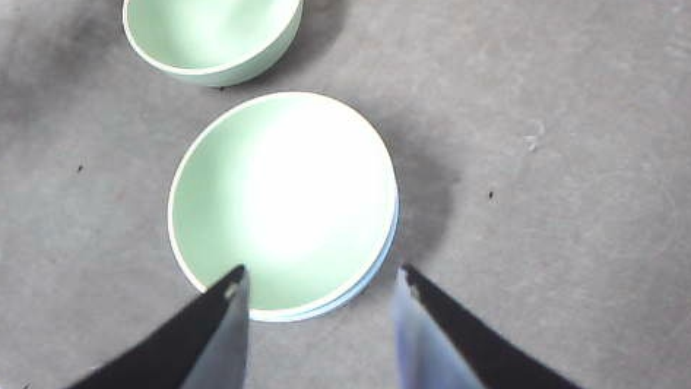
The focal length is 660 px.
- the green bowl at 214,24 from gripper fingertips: 17 inches
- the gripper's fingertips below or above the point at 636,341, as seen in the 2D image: above
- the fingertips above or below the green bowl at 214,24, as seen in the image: below
